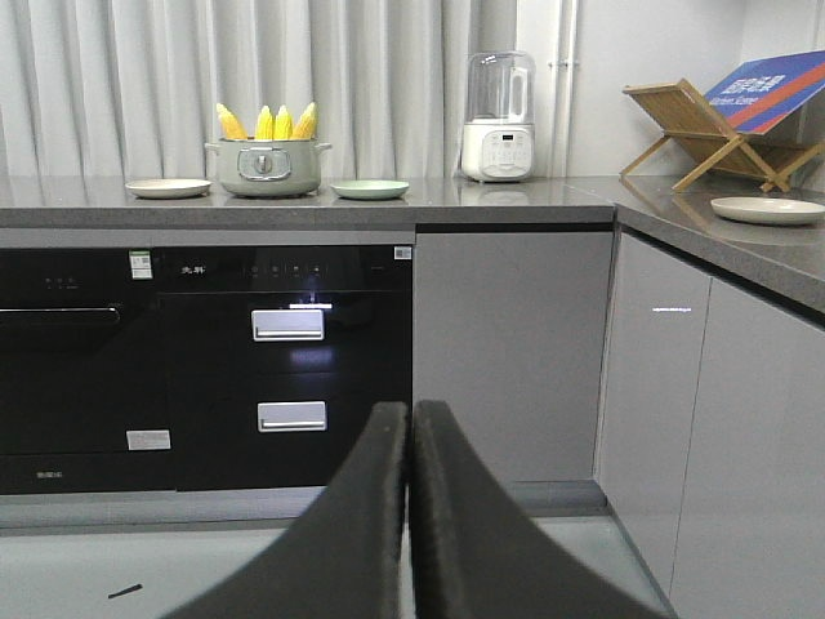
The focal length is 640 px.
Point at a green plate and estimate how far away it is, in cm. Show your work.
Pixel: (368, 188)
Edge pixels: (333, 190), (406, 190)
Apparent size = 406 - 333 = 73 px
Physical size ≈ 17.8 cm
Distance = focal length · physical size / apparent size = 640 · 17.8 / 73 = 156.1 cm
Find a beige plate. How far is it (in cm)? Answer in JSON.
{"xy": [166, 188], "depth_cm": 148.6}
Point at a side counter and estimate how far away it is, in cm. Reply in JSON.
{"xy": [683, 226], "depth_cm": 116.2}
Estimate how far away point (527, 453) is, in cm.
162.9
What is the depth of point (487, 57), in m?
1.835
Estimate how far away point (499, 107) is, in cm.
186.9
